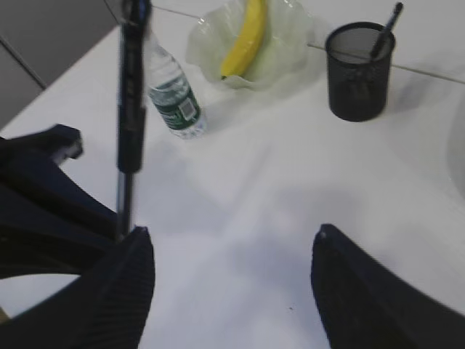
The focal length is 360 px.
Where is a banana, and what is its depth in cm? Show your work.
Position in the image: (247, 37)
Edge pixels: (238, 36), (261, 45)
Apparent size = sqrt((261 - 238)**2 + (45 - 36)**2) = 25 px
Actual size ~ 4.3 cm
Depth = focal length * actual size / apparent size = 360 * 4.3 / 25 = 61.9 cm
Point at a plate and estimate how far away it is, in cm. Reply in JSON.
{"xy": [290, 51], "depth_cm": 61.9}
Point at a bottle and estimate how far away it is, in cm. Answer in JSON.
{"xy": [175, 102], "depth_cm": 50.5}
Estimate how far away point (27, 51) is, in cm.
116.9
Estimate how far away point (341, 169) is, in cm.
47.1
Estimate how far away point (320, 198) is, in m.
0.454
